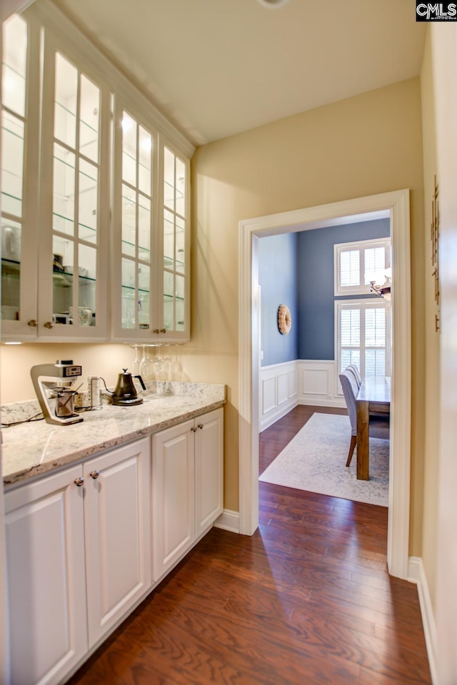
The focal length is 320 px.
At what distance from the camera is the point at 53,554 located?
1.16 meters

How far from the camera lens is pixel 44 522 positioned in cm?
113

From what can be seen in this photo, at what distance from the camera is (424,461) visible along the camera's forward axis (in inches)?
71.6

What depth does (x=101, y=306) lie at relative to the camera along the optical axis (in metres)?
1.74

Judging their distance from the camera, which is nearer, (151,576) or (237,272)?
(151,576)

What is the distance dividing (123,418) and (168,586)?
997 millimetres

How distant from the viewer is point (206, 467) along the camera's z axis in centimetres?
217

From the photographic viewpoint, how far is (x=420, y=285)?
183cm

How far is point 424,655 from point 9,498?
1.85m

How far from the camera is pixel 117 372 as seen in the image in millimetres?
2365

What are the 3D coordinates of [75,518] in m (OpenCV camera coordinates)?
(-0.60, 0.69, 1.24)

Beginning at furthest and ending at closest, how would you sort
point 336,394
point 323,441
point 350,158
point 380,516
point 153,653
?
1. point 336,394
2. point 323,441
3. point 380,516
4. point 350,158
5. point 153,653

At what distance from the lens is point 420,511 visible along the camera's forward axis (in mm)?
1837

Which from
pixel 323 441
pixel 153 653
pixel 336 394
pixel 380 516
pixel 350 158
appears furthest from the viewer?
pixel 336 394

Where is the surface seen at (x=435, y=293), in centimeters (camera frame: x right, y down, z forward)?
(99, -23, 152)

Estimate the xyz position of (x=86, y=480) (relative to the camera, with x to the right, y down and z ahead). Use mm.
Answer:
(-576, 559, 1287)

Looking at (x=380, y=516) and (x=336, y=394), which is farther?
(x=336, y=394)

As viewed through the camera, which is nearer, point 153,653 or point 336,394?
point 153,653

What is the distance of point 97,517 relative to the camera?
1.34m

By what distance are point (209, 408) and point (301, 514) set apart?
48.4 inches

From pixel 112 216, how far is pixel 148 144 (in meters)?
0.66

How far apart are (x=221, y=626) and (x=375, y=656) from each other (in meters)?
0.70

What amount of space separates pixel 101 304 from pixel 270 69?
1.66 meters
